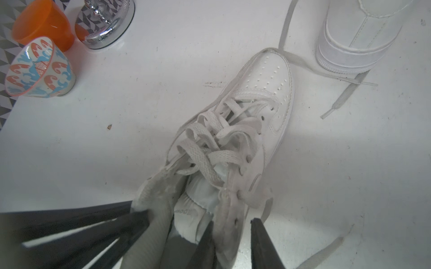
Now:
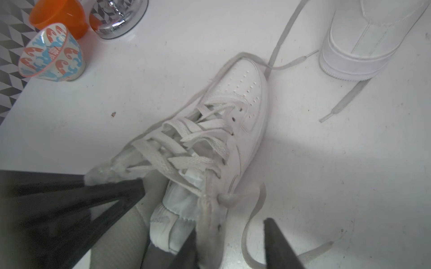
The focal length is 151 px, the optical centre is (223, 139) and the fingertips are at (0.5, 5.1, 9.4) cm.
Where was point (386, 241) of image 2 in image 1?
[397, 233]
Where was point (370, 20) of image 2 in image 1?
[368, 12]
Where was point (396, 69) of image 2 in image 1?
[395, 58]
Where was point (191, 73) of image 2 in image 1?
[186, 78]
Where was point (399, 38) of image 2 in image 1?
[396, 28]
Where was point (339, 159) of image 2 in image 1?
[343, 154]
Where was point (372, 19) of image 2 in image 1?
[370, 11]
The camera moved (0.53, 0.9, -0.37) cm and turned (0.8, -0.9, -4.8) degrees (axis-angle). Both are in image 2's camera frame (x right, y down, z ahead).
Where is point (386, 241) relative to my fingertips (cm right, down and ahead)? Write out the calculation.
Match in image 1: (397, 233)
Lens distortion: small, but non-square pixels can throw off triangulation
Estimated depth ≈ 14.3 cm
Right of the camera ≈ 15.5 cm
Down from the camera ≈ 9.1 cm
From the fingertips = (right, down, depth) − fingertips = (15.5, 9.1, 14.3) − (0.5, 5.1, 9.4) = (15.0, 4.0, 4.9) cm
Would the fingertips close on that exact spot? no
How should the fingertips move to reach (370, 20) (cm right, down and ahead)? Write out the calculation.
Match in image 1: (368, 12)
Lens distortion: small
Without the rotation = (368, 12) rotated by (-0.8, 0.9, 4.8) degrees = (381, 26)
Parallax in x = 381 − 370 = 11 px
Pixels from centre = 381 − 223 = 158 px
Depth = (focal length × move right − pixels from centre × move ahead) / parallax = (151 × 0.53 − 158 × (-0.37)) / 11 = (80.03 − (-58.46)) / 11 = 138.49 / 11 = 12.6 cm
Right of the camera ≈ 12.2 cm
Down from the camera ≈ -9.4 cm
From the fingertips = (right, down, depth) − fingertips = (12.2, -9.4, 12.6) − (0.5, 5.1, 9.4) = (11.7, -14.5, 3.2) cm
Would the fingertips close on that exact spot? no
